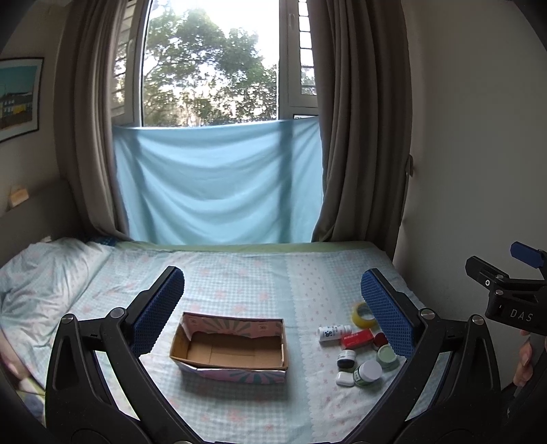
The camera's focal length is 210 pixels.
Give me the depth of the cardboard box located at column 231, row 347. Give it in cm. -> approx. 54.0 cm
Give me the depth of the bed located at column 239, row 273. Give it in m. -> approx. 0.869 m
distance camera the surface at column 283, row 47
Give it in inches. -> approx. 35.2 in
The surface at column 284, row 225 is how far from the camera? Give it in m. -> approx. 1.283 m
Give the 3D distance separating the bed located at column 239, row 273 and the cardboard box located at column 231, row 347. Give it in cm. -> approx. 36.2 cm
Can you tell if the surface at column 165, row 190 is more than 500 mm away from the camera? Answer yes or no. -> yes
